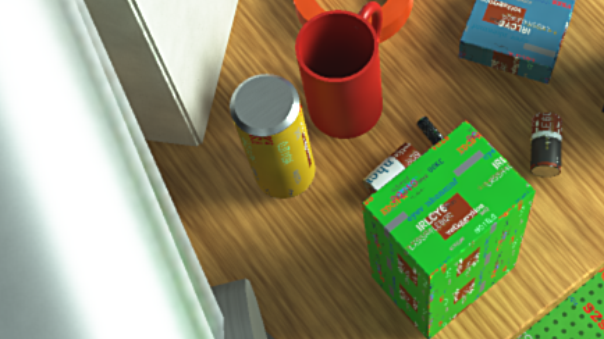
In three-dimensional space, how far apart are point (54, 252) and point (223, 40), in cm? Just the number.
67.4
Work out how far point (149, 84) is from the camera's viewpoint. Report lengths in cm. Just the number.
81.6
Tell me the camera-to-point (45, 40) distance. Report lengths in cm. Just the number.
29.8
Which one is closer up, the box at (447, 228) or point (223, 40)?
box at (447, 228)
